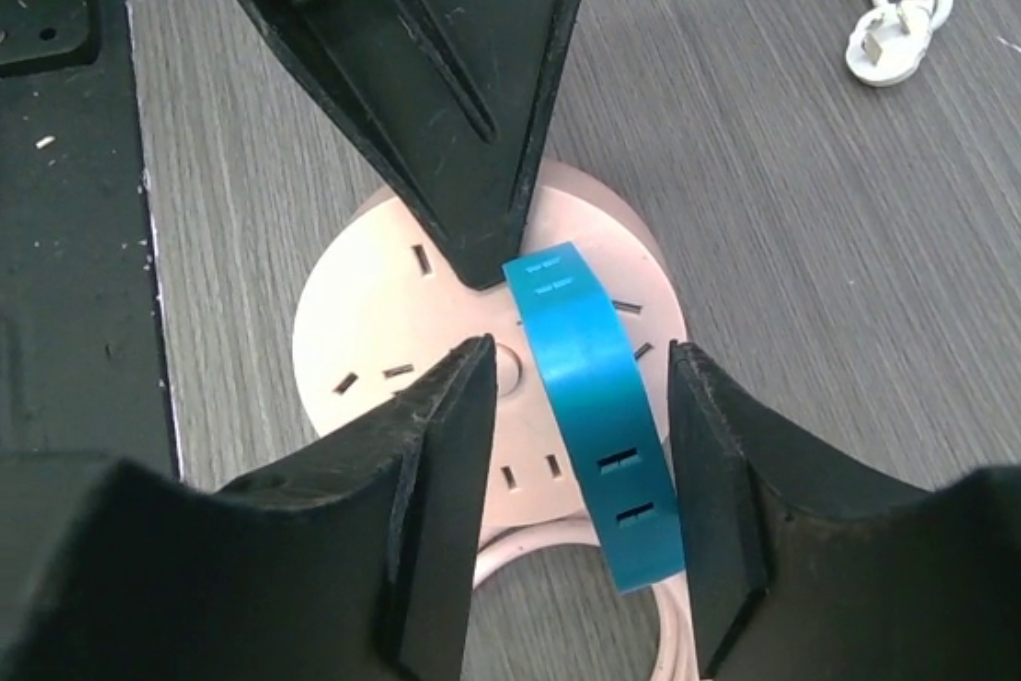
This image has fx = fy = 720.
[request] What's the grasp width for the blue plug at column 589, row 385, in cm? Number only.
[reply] 1.6
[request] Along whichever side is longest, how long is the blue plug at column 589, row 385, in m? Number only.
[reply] 0.069
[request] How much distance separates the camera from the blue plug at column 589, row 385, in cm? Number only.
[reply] 12.5
